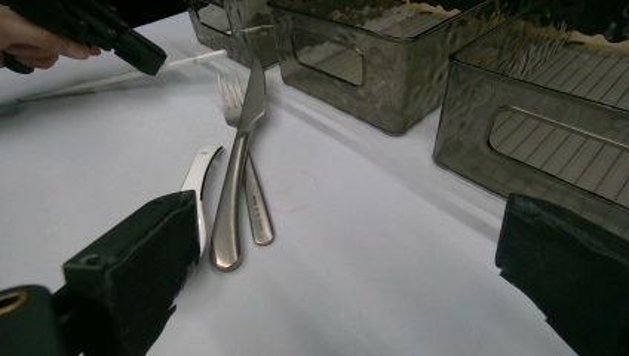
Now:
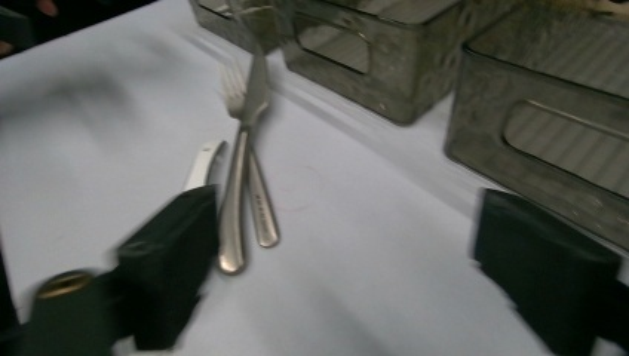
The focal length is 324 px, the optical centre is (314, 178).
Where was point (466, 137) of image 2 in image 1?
[454, 144]
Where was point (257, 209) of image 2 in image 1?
[253, 209]
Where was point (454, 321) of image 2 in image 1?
[446, 314]
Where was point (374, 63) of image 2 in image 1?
[368, 76]
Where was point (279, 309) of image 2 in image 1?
[273, 304]
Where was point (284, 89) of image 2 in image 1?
[280, 101]
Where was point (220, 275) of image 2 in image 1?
[214, 271]
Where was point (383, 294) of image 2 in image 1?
[376, 289]
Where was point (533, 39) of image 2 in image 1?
[514, 59]
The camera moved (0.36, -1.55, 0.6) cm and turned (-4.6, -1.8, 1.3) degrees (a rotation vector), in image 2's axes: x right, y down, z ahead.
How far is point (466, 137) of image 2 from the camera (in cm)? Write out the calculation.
In image 1: (454, 144)
Lens distortion: small
Corrected for the turn = (454, 144) rotated by (4.6, 1.8, -1.3) degrees = (467, 113)
Disparity in y = 113 − 137 = -24 px
Pixels from centre = 113 − 178 = -65 px
Depth = (focal length × move down − pixels from centre × move ahead) ÷ disparity = (324 × (-1.55) − (-65) × 0.6) ÷ (-24) = (-502.2 − (-39)) ÷ (-24) = -463.2 ÷ (-24) = 19.3 cm
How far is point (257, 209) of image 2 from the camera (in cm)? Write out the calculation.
In image 1: (253, 209)
Lens distortion: small
Corrected for the turn = (253, 209) rotated by (4.6, 1.8, -1.3) degrees = (264, 184)
Disparity in y = 184 − 209 = -25 px
Pixels from centre = 184 − 178 = 6 px
Depth = (focal length × move down − pixels from centre × move ahead) ÷ disparity = (324 × (-1.55) − 6 × 0.6) ÷ (-25) = (-502.2 − 3.6) ÷ (-25) = -505.8 ÷ (-25) = 20.2 cm
